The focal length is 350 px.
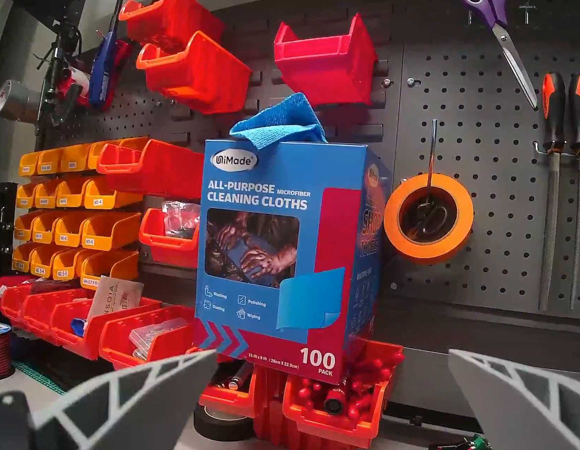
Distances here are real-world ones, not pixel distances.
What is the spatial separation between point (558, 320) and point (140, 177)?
1.999ft

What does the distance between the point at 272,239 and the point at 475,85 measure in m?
0.366

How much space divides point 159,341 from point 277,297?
0.663 feet

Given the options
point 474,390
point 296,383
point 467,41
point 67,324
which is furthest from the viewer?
point 67,324

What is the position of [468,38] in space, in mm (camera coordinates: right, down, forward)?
(253, -278, 462)

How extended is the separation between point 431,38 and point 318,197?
348mm

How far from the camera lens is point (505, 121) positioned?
0.432m

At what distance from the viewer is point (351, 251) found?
1.045 feet

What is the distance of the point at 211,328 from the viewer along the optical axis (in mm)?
383

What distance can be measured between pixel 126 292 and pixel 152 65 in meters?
0.377

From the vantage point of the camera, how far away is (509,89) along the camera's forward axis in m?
0.432

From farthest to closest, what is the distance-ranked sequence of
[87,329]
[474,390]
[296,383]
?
[87,329]
[296,383]
[474,390]

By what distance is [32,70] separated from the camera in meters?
1.196

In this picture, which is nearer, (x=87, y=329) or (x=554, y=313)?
(x=554, y=313)

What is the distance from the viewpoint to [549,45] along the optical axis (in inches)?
16.16

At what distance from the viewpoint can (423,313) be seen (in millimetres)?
475

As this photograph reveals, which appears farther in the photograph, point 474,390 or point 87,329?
point 87,329

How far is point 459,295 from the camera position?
0.439 metres

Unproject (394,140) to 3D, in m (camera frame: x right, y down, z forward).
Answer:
(0.151, -0.128, 0.498)

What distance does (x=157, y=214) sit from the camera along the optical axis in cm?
49.8

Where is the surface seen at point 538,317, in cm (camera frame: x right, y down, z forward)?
(32.9, 11.9, 39.4)

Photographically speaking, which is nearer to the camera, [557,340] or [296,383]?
[296,383]

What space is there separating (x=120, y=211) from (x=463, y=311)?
0.667 metres
